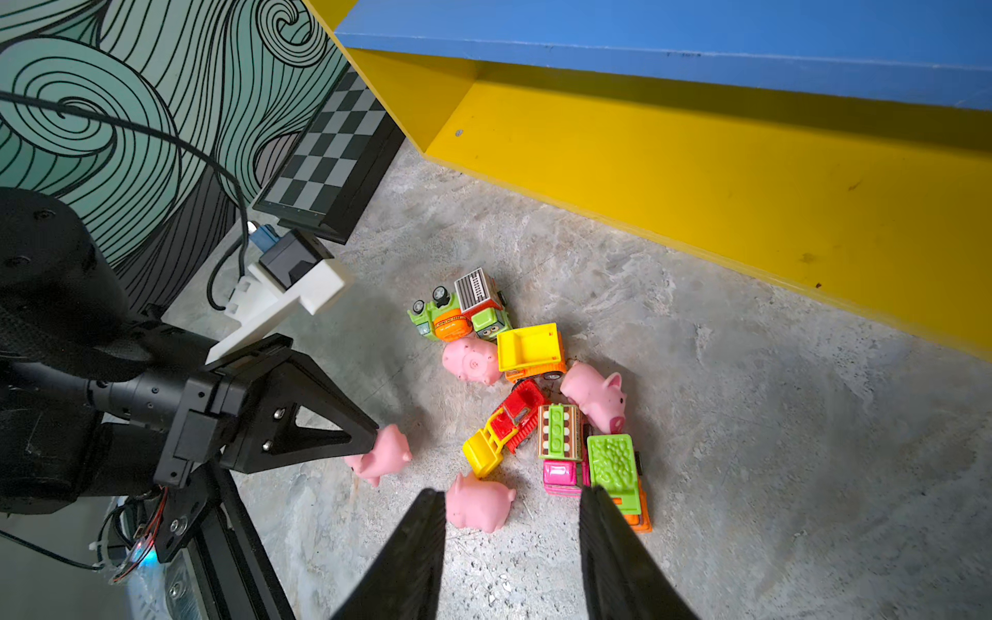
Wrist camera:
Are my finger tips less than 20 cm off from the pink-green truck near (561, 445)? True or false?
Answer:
True
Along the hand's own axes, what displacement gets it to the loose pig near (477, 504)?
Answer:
1.8 cm left; 11.0 cm down; 7.9 cm forward
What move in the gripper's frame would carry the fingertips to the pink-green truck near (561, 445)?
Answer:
3.2 cm right; 7.0 cm down; 8.6 cm forward
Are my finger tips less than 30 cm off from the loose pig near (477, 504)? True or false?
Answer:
True
